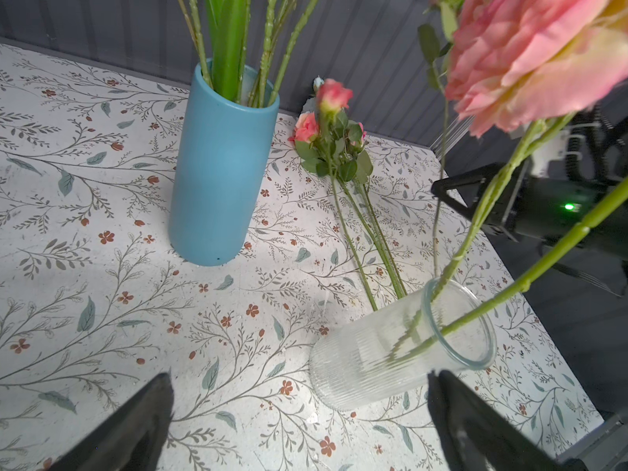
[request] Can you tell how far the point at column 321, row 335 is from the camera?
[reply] About 369 mm from the camera.
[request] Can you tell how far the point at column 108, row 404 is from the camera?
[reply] About 238 mm from the camera.
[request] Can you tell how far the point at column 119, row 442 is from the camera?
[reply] About 65 mm from the camera.
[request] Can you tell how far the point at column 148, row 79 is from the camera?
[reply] About 487 mm from the camera.
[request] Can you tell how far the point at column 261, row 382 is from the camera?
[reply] About 304 mm from the camera.
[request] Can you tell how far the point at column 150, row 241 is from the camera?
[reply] About 332 mm from the camera.
